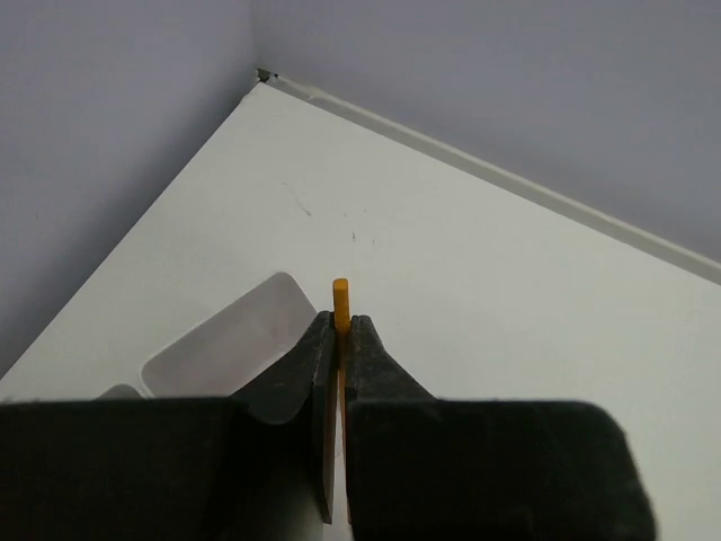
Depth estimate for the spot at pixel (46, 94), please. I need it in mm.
295

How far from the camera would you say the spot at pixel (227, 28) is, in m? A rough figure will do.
0.45

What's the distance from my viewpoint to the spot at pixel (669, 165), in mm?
427

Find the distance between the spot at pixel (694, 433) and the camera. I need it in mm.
382

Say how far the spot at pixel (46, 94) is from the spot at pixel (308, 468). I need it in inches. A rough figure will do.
13

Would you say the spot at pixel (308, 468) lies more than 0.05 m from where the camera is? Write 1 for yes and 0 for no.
1

